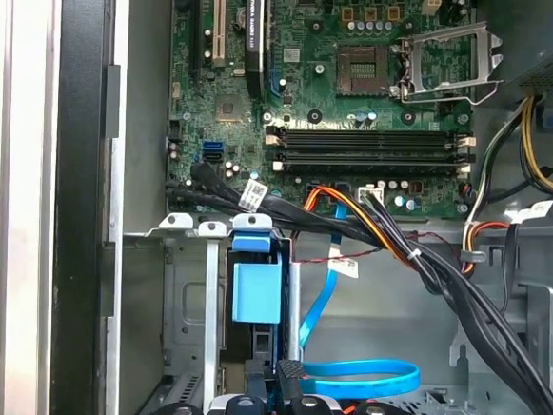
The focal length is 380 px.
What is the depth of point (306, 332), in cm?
24.7
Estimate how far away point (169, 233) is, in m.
0.177
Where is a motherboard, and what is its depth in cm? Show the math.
Position in the image: (287, 99)
Edge pixels: (170, 106), (471, 109)
Size in pixels = √((471 − 170)² + (109 − 106)²) = 301 px
True size ≈ 24.2 cm
Distance from the camera = focal length × true size ÷ size in pixels = 380 × 24.2 ÷ 301 = 30.6 cm
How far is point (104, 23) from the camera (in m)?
0.156
